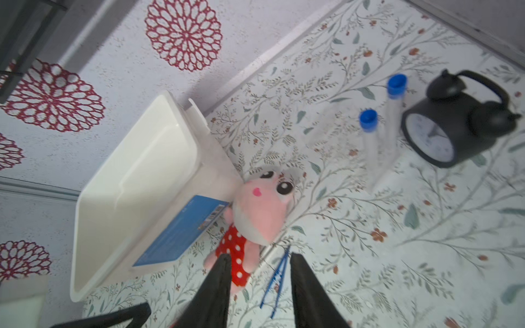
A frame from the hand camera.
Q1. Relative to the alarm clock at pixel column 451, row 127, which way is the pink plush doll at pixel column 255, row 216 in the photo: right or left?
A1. Left

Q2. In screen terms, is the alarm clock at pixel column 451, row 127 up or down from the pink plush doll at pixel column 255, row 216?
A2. Up

